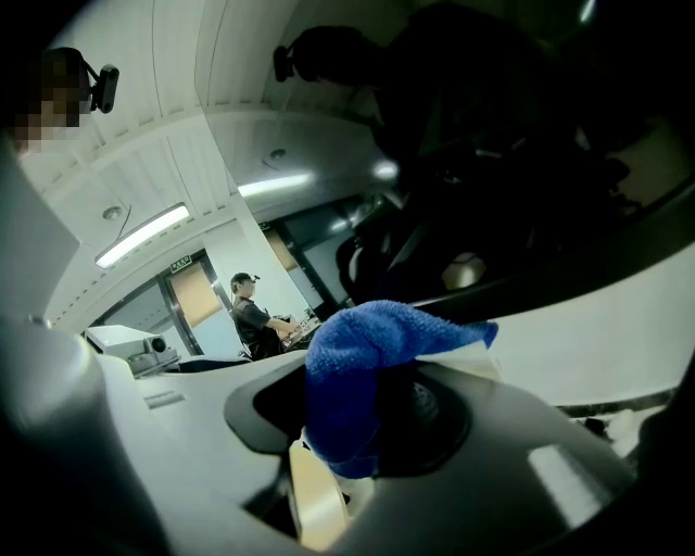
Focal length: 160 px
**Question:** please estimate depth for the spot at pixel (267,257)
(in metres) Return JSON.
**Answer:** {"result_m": 2.167}

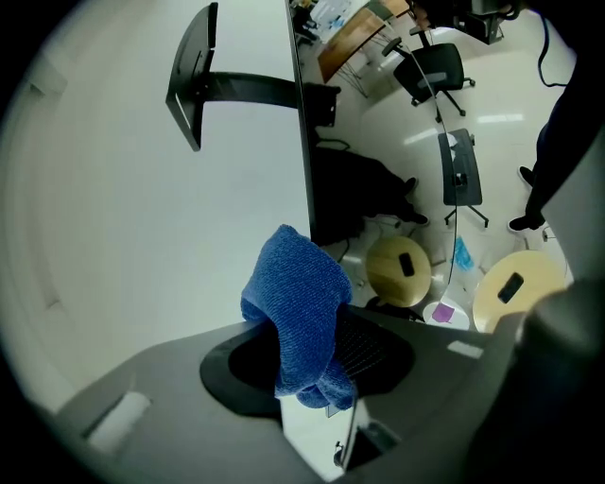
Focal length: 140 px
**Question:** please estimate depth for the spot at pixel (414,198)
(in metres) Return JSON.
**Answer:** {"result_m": 1.231}

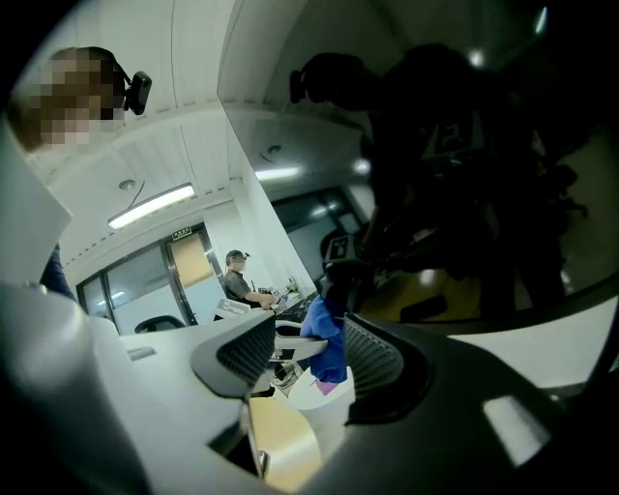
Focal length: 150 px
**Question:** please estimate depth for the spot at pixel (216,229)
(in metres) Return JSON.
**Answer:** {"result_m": 2.189}

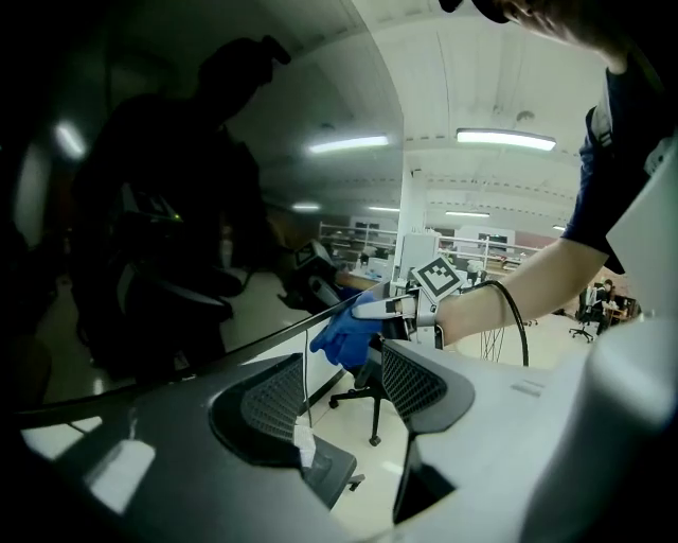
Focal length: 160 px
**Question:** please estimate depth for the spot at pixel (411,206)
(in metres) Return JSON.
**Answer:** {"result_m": 2.707}

